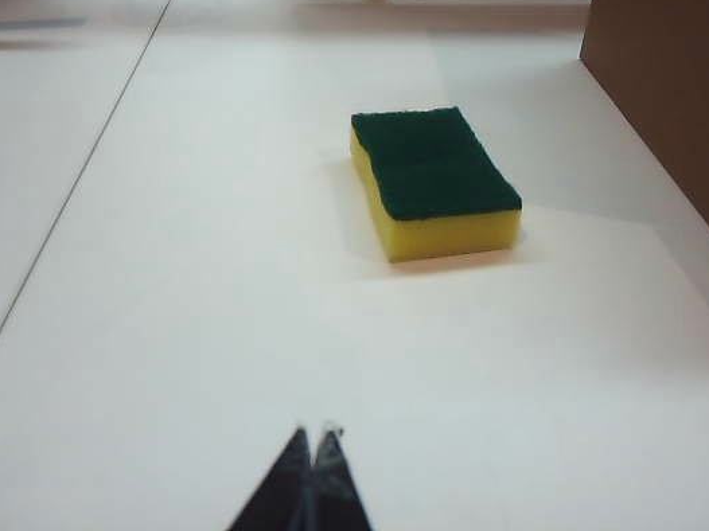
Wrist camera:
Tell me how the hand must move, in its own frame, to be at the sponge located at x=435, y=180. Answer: right: 3.9 cm / down: 6.2 cm / forward: 22.2 cm
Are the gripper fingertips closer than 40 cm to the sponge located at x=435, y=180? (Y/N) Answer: Y
